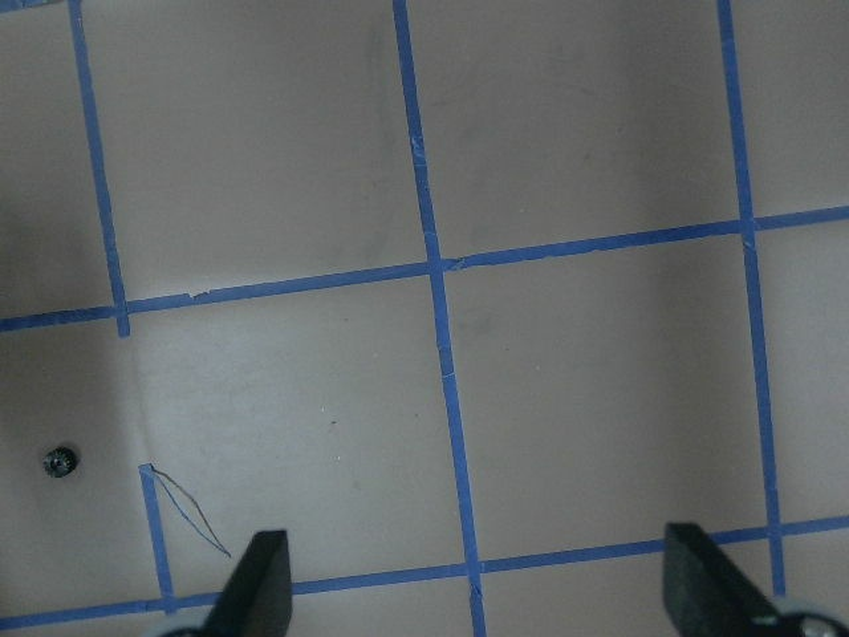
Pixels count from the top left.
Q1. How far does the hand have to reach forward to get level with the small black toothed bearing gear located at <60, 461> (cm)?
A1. 31.3cm.

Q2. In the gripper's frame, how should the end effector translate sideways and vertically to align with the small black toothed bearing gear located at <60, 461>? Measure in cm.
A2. Left: 30.1cm, down: 8.9cm.

